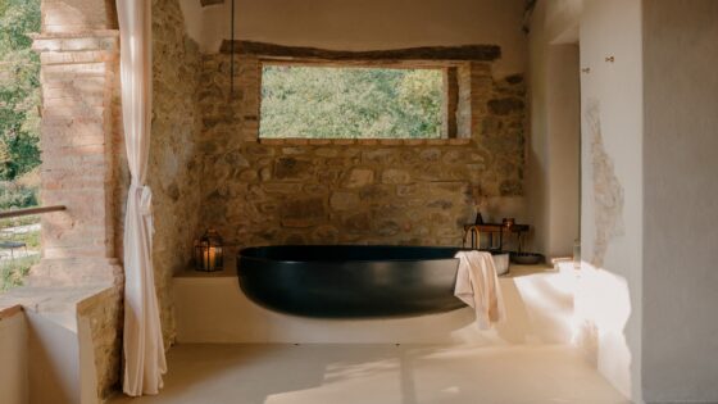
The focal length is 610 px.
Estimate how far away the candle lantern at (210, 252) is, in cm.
495.7
